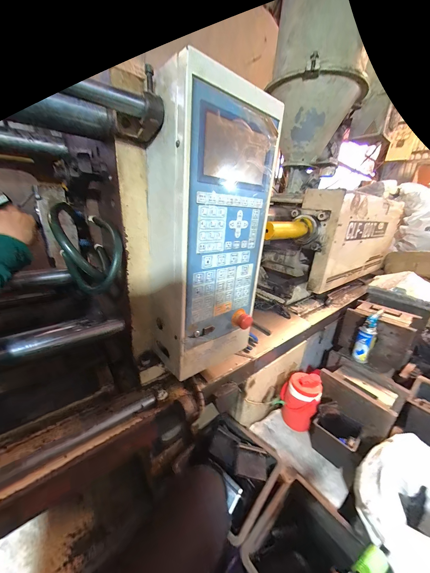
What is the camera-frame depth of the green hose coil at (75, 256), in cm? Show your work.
Edge pixels: (63, 202), (101, 292)
Actual span across the view ~ 18.6 cm
Apparent span = sqrt((101 - 63)**2 + (292 - 202)**2) = 98 px
Focal length ~ 210 px
Depth = focal length * actual span / apparent span = 210 * 18.6 / 98 = 39.9 cm
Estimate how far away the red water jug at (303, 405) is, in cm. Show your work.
Edge pixels: (313, 371), (297, 431)
Actual span across the view ~ 24.8 cm
Apparent span = sqrt((313 - 297)**2 + (431 - 371)**2) = 62 px
Depth = focal length * actual span / apparent span = 210 * 24.8 / 62 = 84.0 cm
